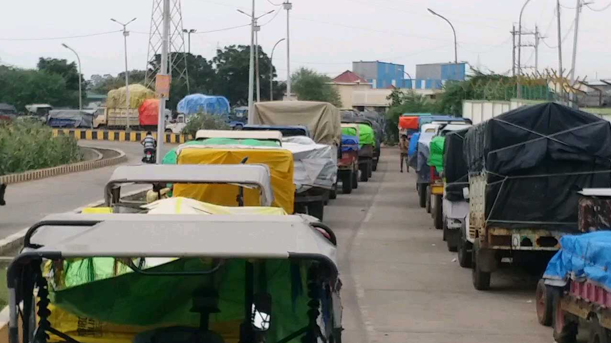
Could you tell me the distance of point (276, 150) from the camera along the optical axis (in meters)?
18.5

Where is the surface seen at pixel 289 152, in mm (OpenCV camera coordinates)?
(-267, -315, 18673)

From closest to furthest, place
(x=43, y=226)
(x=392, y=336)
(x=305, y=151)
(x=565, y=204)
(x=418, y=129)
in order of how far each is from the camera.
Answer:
(x=43, y=226)
(x=392, y=336)
(x=565, y=204)
(x=305, y=151)
(x=418, y=129)

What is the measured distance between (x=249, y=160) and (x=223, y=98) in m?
53.9

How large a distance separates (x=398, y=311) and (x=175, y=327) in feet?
27.8

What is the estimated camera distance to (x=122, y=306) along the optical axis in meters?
6.50

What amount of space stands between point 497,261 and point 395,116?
187ft

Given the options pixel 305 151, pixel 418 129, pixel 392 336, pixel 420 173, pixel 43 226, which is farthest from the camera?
pixel 418 129

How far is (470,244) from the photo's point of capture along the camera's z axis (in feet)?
59.9

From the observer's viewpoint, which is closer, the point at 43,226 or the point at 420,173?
the point at 43,226

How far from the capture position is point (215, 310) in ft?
20.5

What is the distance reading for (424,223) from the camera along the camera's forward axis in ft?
86.9

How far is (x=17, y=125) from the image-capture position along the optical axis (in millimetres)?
45576

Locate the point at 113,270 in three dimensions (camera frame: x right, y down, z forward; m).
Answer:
(-1.10, 0.57, 6.55)

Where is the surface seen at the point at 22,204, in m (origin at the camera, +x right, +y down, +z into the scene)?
(-6.80, 0.80, 27.34)

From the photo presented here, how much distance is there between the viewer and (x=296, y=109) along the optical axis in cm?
3565

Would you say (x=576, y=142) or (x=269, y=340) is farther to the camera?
(x=576, y=142)

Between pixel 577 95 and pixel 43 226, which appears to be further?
pixel 577 95

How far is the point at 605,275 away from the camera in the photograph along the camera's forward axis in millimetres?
9838

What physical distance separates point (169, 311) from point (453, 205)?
14.0m

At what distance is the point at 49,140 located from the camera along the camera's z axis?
42691 millimetres

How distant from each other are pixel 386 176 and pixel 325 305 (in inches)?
1561

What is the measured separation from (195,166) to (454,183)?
28.1 feet
